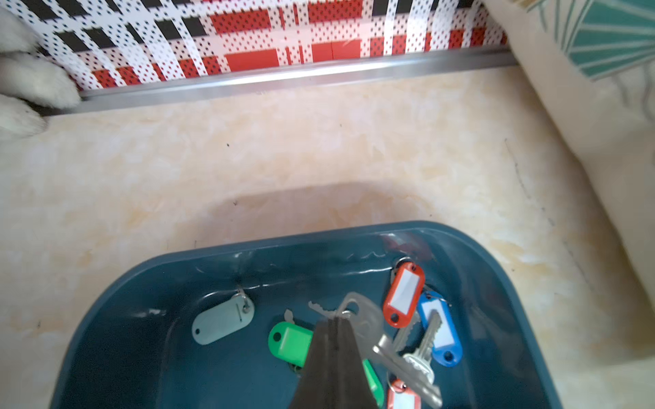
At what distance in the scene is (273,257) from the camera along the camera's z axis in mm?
156

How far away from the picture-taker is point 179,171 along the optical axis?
0.781 ft

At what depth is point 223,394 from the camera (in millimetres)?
165

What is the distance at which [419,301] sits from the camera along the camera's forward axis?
0.181 metres

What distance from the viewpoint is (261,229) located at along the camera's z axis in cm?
21.4

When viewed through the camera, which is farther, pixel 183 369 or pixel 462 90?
pixel 462 90

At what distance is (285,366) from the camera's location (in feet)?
0.560

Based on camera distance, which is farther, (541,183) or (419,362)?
(541,183)

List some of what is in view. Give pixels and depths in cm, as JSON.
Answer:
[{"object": "dark teal storage box", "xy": [141, 318], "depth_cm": 15.2}]

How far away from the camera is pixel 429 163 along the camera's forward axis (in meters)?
0.237

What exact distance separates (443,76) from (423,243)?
22.6 cm

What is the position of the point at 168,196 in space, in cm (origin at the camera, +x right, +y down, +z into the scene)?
(-16.1, -0.5, 22.8)

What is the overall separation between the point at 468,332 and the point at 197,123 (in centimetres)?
32.1

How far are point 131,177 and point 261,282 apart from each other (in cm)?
17.8

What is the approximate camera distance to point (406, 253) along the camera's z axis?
0.584 feet

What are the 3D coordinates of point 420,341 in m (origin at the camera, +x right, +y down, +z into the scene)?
(0.068, 0.099, 0.174)

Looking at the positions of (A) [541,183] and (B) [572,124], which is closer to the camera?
(B) [572,124]

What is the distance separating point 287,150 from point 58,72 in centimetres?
29.9
